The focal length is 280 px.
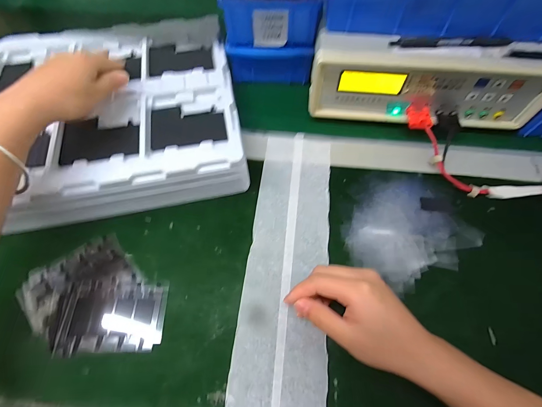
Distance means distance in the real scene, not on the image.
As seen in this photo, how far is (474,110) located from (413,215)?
16.5 centimetres

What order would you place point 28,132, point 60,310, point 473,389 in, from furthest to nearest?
point 60,310 → point 28,132 → point 473,389

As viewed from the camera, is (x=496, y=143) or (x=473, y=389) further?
(x=496, y=143)

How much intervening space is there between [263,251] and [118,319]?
6.41 inches

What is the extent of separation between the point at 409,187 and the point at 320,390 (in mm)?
251

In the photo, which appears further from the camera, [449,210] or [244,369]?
[449,210]

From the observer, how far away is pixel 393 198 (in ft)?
1.14

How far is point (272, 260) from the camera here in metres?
0.32

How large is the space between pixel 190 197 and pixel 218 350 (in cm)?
17.2

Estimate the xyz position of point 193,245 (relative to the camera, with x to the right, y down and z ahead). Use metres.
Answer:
(-0.090, 0.049, 0.326)

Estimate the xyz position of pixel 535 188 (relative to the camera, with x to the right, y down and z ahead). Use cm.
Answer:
(30.6, -1.7, 32.7)

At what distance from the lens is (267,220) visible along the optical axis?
340mm

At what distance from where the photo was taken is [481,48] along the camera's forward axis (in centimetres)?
32.6

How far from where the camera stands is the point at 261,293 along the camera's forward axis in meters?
0.30

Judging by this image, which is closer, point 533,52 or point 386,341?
point 386,341

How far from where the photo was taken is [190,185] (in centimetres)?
32.5

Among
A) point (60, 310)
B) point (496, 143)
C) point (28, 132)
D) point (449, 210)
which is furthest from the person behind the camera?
point (496, 143)

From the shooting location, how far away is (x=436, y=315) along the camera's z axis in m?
0.29

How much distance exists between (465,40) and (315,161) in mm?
214

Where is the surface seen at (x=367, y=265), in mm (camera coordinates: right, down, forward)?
(106, 68, 310)

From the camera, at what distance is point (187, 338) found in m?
0.28

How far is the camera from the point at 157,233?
0.33 metres

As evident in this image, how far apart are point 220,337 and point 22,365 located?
0.19 meters
